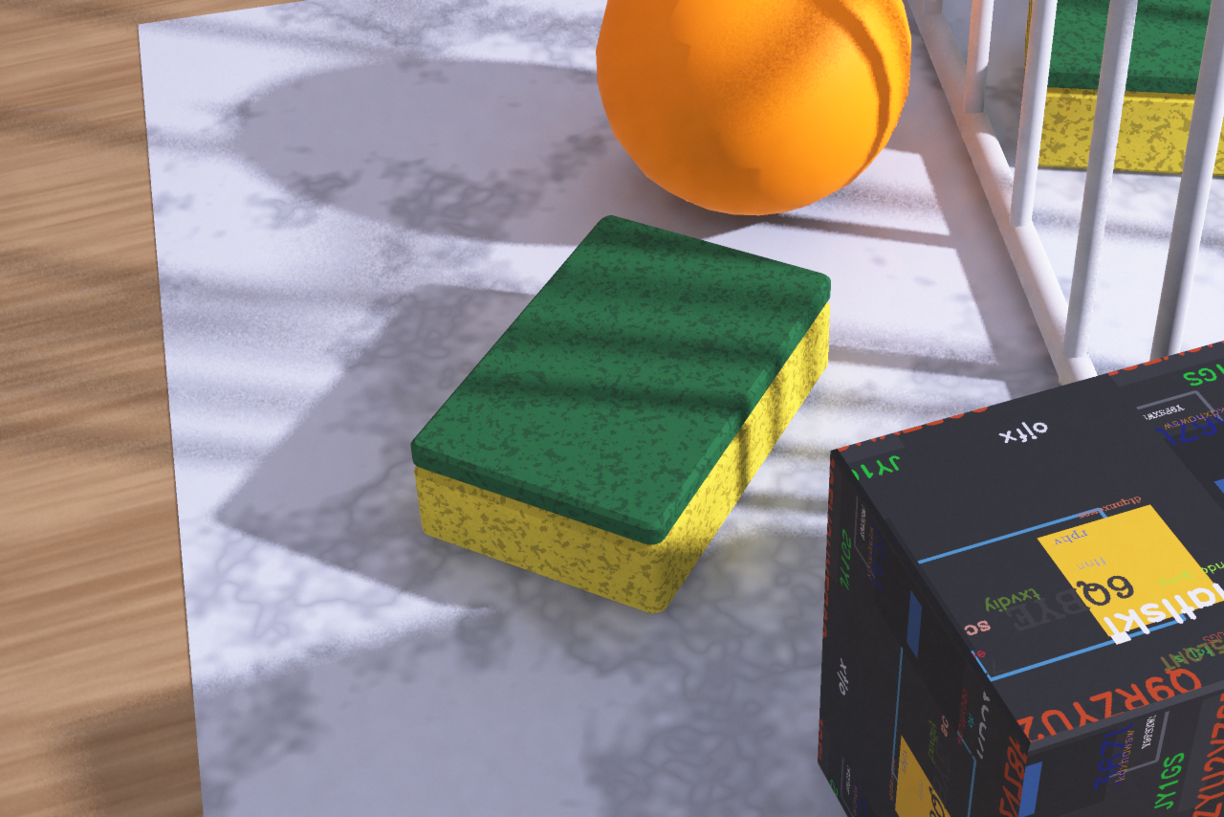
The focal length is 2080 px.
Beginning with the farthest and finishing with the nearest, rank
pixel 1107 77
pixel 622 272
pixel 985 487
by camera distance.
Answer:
pixel 622 272 → pixel 1107 77 → pixel 985 487

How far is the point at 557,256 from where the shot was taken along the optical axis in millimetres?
503

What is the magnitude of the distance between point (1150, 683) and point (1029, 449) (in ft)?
0.164

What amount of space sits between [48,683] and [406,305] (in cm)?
13.0

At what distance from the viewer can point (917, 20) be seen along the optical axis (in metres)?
0.567

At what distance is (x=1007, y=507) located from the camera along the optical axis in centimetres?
32.0

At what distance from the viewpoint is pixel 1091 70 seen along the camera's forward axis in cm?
50.1

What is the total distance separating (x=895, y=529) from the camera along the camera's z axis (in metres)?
0.317

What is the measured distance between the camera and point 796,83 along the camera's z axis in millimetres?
466

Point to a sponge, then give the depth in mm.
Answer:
(624,411), 420 mm

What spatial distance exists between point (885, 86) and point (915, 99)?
7.2 centimetres

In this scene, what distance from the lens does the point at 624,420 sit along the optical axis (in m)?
0.419

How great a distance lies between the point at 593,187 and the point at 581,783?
0.617 feet

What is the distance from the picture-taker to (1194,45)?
0.507 metres

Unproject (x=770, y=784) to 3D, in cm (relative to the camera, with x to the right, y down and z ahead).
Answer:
(2.9, 6.9, 38.2)

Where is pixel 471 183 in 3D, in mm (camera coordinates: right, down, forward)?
(-36, -57, 528)

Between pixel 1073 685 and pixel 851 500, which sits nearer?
pixel 1073 685

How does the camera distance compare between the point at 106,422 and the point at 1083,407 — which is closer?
the point at 1083,407
